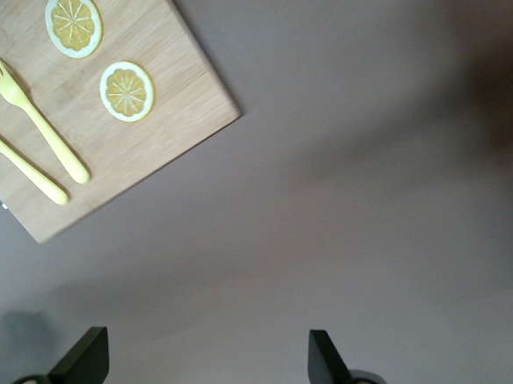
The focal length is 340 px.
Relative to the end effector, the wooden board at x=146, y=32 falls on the left.
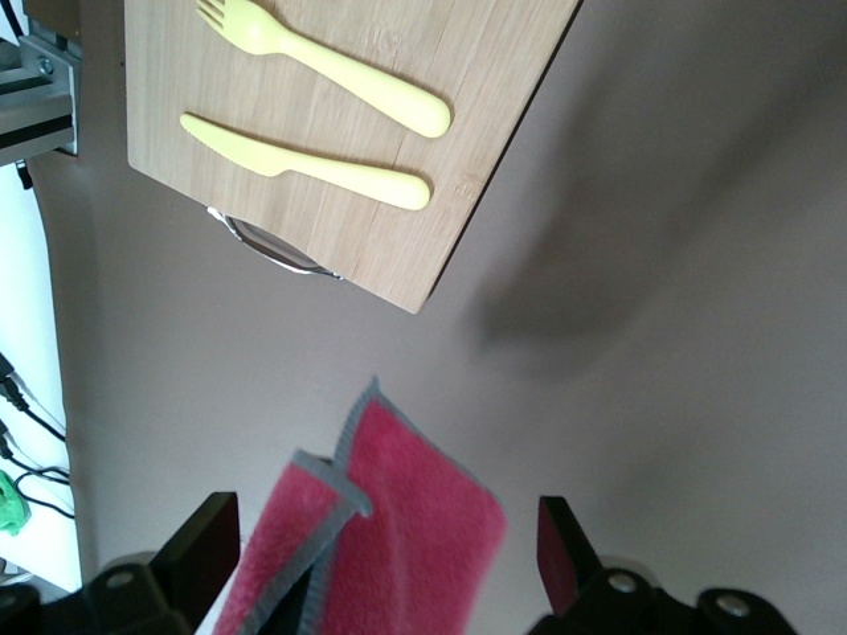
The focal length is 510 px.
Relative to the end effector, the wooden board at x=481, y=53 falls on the right.
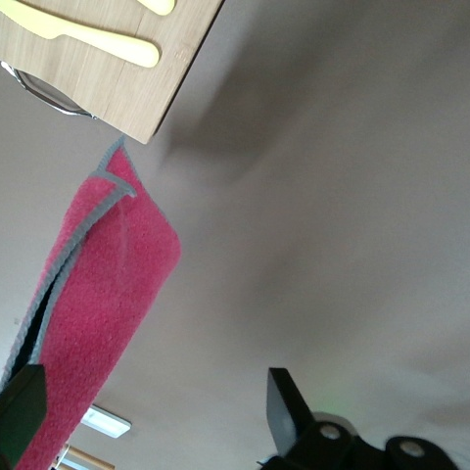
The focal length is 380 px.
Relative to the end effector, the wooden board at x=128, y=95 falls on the left.
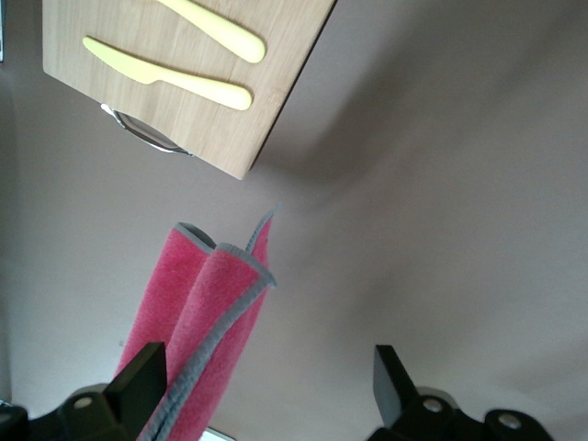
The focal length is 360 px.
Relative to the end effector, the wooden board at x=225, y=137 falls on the left.
